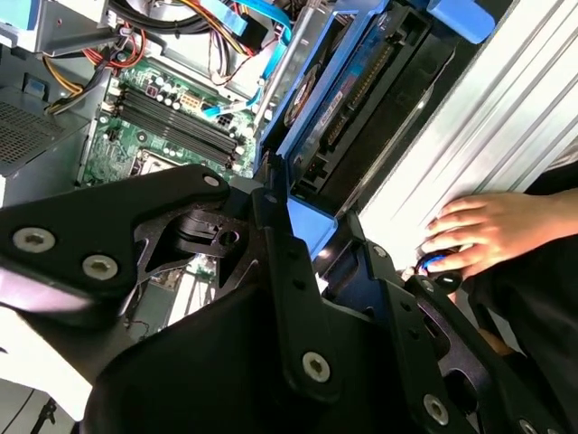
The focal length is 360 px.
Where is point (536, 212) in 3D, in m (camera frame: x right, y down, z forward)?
(0.309, -0.003, 0.441)

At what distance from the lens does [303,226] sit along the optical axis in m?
0.137

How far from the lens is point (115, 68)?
13.98 inches

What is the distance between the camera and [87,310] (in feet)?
0.206

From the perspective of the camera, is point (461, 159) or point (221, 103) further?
point (461, 159)

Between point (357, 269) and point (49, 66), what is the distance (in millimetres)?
343

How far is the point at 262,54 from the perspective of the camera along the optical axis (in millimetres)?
368

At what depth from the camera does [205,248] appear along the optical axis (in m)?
0.112

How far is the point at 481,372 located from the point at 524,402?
0.010 m

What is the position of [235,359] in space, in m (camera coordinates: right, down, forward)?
(-0.010, 0.027, 0.067)

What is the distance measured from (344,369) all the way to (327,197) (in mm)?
74

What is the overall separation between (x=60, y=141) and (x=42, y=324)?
13.85 inches

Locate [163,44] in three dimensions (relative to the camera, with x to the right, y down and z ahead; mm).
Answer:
(-127, -175, 365)

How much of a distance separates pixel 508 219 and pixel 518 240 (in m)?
0.029

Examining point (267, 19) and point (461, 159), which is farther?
point (461, 159)

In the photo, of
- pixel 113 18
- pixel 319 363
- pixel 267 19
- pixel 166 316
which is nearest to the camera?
pixel 319 363

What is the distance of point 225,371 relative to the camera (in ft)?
0.210

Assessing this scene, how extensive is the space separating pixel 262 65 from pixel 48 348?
1.184 feet

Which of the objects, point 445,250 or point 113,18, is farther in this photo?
point 445,250

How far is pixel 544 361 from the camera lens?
59.2 cm

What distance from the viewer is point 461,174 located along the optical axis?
455 millimetres

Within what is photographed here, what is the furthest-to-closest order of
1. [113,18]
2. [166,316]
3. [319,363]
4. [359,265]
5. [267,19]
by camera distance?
[166,316], [267,19], [113,18], [359,265], [319,363]

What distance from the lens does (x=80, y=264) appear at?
0.064 metres
